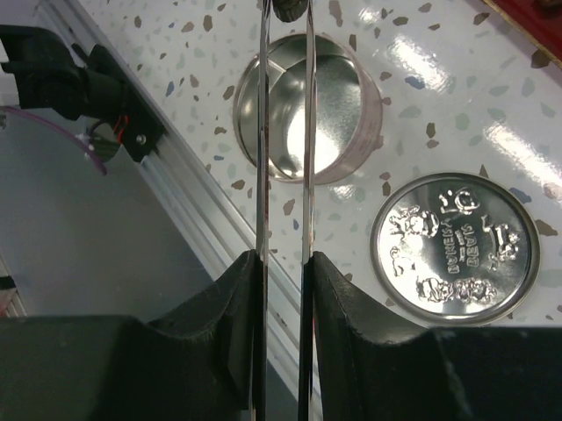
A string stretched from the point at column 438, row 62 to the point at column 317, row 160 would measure 14.4 cm.
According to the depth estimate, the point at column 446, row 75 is 30.7 cm from the camera.
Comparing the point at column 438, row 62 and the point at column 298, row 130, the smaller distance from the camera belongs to the point at column 438, row 62.
